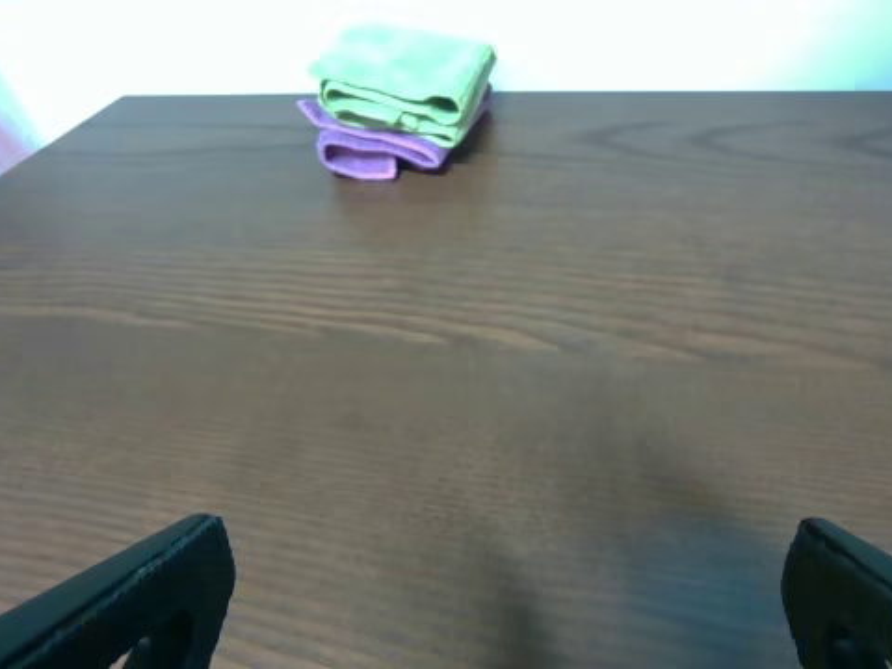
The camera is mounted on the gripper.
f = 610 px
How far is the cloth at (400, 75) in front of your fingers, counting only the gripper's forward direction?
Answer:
Approximately 42.5 centimeters
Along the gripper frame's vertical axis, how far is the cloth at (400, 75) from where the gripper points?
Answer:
Up by 4.9 centimeters
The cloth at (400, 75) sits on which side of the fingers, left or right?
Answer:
Left
